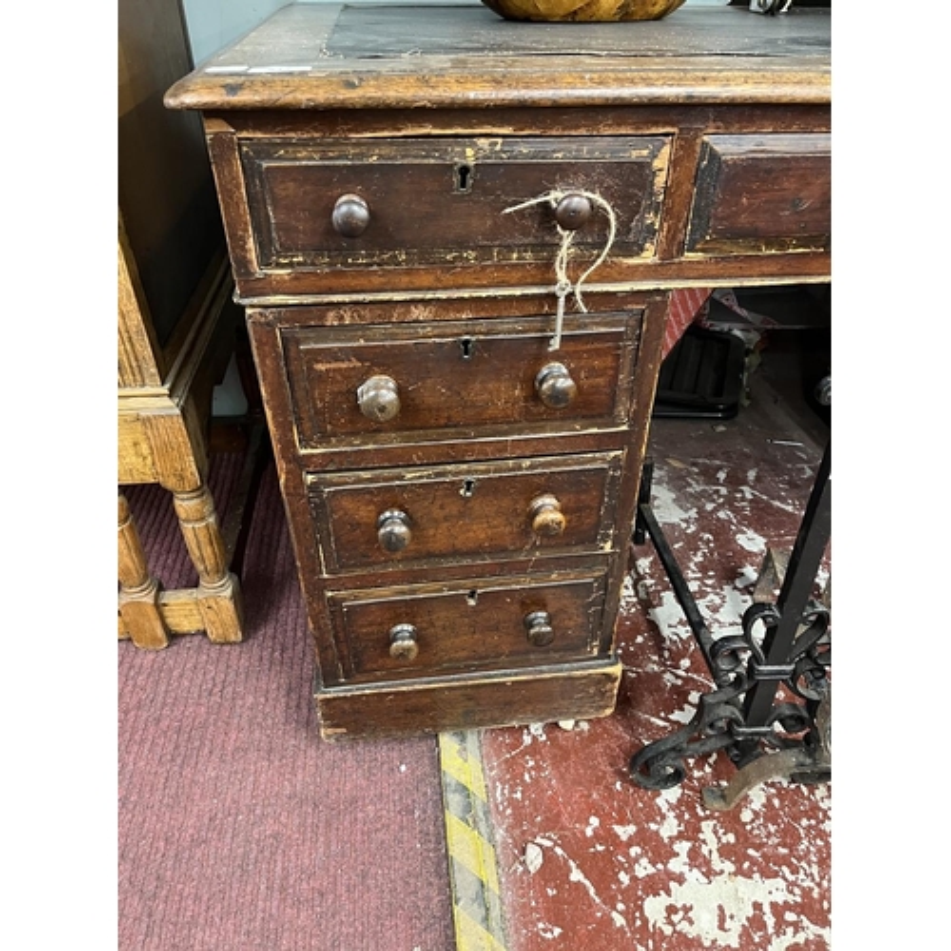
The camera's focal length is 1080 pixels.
<question>I want to know how far the wooden stool leg at (137, 586) is from the light wood table leg at (210, 565). No need to be exact. Tell me briefly.</question>
<answer>It comes to 90 mm.</answer>
<question>Range to the black cast iron table base? No need to be exact. Tell me briefly.</question>
<answer>Close to 1129 mm.</answer>
<question>Along the viewing direction, how far away is the wooden stool leg at (137, 586)? No need to be exact. Tell me briefly.</question>
<answer>Approximately 1280 mm.</answer>
<question>How far is the desk drawer at (444, 196) from me, looking through this camera? No need to be exact. Tell me briefly.</question>
<answer>Around 868 mm.</answer>
<question>Quick sanity check: the light wood table leg at (210, 565) more than 2400 mm out from the camera? Return a boolean.</question>
<answer>false</answer>
<question>depth of the knotted twine
No need to be exact. Tell me briefly.</question>
<answer>896 mm from the camera.</answer>
